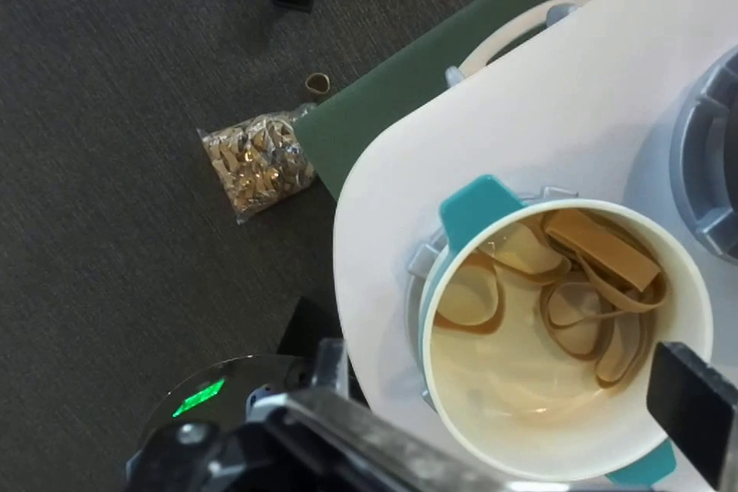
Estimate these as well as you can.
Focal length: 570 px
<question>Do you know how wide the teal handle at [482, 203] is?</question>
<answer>Roughly 1.9 centimeters.</answer>
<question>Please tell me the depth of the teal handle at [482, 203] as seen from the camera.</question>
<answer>Roughly 23.1 centimeters.</answer>
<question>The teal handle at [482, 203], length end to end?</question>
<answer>Roughly 3.0 centimeters.</answer>
